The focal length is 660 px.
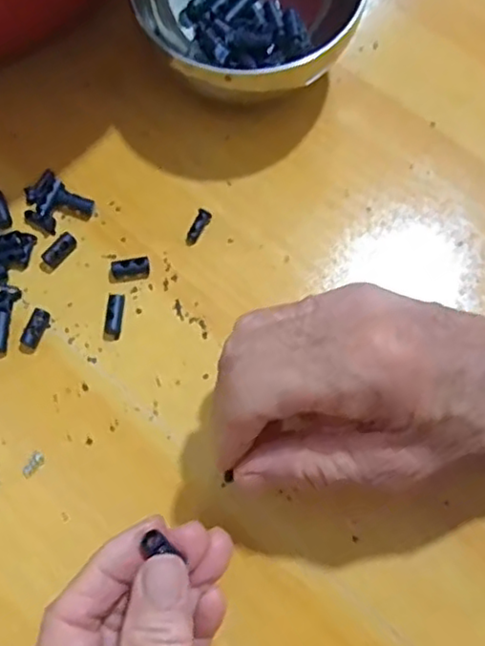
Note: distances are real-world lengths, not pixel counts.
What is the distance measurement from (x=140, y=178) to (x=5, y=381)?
121mm

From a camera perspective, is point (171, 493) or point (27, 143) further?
point (27, 143)

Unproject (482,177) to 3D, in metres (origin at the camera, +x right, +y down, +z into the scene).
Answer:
(0.118, -0.071, 0.334)

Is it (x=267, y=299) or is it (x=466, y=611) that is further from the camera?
(x=267, y=299)

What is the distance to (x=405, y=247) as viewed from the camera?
0.33 metres

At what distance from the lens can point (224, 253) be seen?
324 mm

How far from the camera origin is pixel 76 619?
0.21 m

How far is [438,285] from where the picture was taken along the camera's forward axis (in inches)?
12.59

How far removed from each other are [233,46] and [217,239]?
9.8 centimetres

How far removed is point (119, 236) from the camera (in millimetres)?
326

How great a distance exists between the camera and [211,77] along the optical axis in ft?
1.01

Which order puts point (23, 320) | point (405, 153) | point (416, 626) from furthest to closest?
point (405, 153) → point (23, 320) → point (416, 626)

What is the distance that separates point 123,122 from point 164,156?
0.03 meters

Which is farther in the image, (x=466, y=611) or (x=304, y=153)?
(x=304, y=153)

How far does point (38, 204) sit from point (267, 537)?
19.4 cm

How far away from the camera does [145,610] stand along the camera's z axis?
212 mm

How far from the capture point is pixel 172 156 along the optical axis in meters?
0.34

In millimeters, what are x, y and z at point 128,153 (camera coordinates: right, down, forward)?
(-59, -87, 340)

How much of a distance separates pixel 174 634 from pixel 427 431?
106 mm

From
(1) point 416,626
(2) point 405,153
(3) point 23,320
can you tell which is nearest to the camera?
(1) point 416,626

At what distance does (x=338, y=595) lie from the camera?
27.4 cm

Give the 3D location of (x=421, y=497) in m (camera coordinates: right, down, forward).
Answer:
(0.078, 0.076, 0.284)

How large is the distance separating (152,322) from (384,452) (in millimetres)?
136
